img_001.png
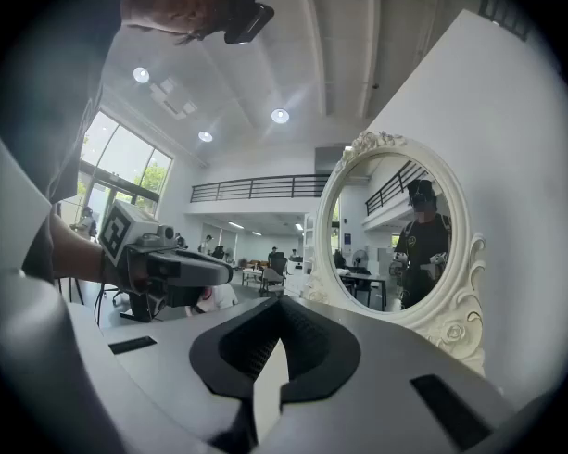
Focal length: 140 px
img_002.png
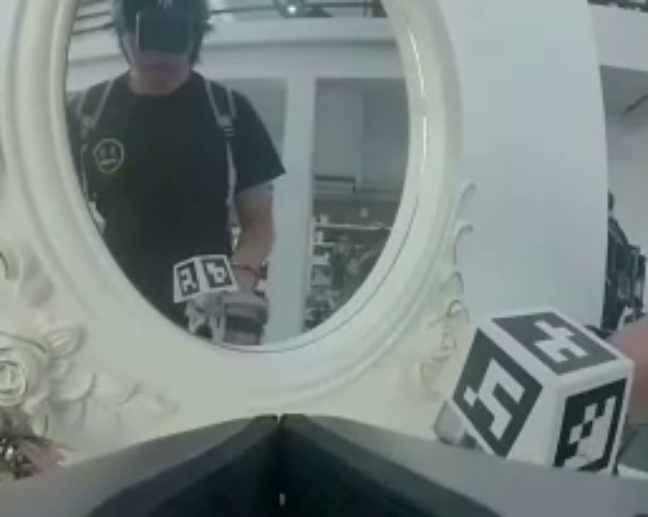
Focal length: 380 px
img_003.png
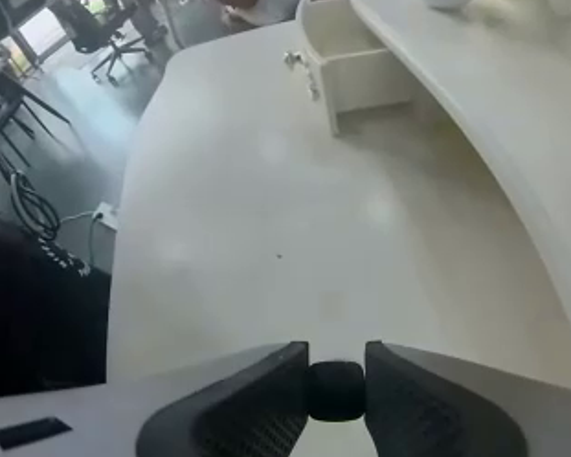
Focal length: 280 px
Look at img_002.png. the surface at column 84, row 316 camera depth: 0.26 meters
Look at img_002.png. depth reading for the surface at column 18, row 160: 0.21 meters
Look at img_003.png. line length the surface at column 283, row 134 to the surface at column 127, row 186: 0.19 meters
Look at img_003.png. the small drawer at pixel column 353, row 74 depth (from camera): 0.20 meters
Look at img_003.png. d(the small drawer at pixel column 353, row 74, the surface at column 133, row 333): 0.29 meters
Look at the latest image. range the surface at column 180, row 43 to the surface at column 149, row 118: 2.28 meters
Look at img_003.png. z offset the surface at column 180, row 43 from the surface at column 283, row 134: 1.76 meters
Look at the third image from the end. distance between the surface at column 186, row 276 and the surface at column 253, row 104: 4.04 meters
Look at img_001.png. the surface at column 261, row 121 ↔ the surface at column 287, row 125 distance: 0.70 meters
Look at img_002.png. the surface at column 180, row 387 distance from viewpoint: 0.31 meters
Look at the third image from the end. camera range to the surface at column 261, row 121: 3.18 meters
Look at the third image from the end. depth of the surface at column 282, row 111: 2.89 meters
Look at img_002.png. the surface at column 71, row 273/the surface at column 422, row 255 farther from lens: the surface at column 422, row 255
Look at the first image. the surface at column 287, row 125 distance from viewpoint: 3.24 meters
